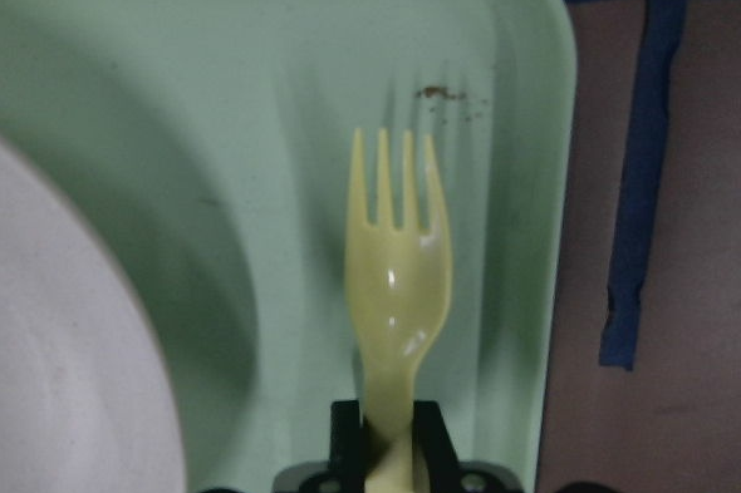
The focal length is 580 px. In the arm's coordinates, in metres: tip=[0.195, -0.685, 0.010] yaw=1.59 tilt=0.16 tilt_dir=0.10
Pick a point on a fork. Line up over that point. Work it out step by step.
Fork: pixel (398, 271)
Spot straight below the gripper: (386, 442)
Gap right in the image ≈ 0.002 m
Gap up in the image ≈ 0.050 m
Image right, in the arm's axes = (cos(yaw), sin(yaw)) = (cos(1.59), sin(1.59)) = (-0.019, 1.000)
Image up, in the arm's axes = (-sin(yaw), cos(yaw)) = (-1.000, -0.019)
Move = gap right × image right + gap up × image up = 0.002 × (-0.019, 1.000) + 0.050 × (-1.000, -0.019) = (-0.050, 0.001) m
New position = tip + move = (0.195, -0.685) + (-0.050, 0.001) = (0.145, -0.684) m
Length of the move = √((-0.050)² + 0.001²) = 0.050 m
Lined up before the move (within 0.02 m)? 0.050 ≥ 0.02, so no
